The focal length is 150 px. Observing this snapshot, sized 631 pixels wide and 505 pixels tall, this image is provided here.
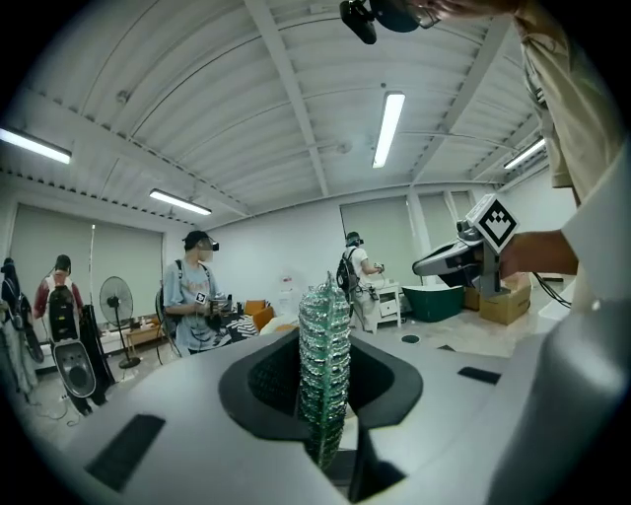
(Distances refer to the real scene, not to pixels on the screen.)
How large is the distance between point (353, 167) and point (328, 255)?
5.798 feet

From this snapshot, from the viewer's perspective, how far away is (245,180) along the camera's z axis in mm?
2304

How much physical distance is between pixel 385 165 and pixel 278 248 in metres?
2.713

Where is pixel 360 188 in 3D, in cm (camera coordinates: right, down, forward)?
(90.6, -137.1, 283.3)

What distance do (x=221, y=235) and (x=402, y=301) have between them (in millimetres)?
4534

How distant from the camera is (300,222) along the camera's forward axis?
3232 mm

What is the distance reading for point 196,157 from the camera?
1.477 meters

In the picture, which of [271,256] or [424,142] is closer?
[424,142]

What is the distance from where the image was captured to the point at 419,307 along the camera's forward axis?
2.276 metres

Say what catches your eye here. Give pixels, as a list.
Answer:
- glittery green scrubber (323,334)

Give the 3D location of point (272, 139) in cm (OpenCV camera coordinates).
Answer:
(-54.6, -146.3, 155.6)

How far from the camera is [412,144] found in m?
1.761

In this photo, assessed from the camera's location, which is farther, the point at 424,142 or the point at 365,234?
the point at 365,234

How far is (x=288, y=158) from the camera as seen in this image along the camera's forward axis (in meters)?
1.952

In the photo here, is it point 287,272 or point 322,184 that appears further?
point 287,272

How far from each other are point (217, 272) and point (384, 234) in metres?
4.116

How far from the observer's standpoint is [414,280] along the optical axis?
2.827 meters

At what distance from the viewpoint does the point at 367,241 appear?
10.029 feet
